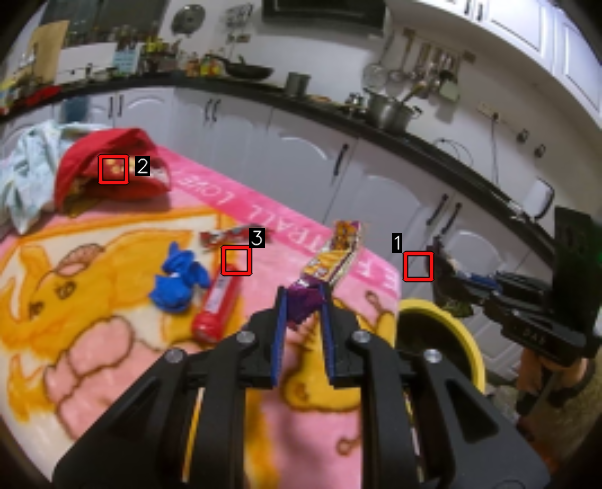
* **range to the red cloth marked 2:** 24.6 centimetres.
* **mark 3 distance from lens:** 30.0 centimetres.
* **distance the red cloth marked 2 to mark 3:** 23.6 centimetres.
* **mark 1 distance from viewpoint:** 80.9 centimetres.
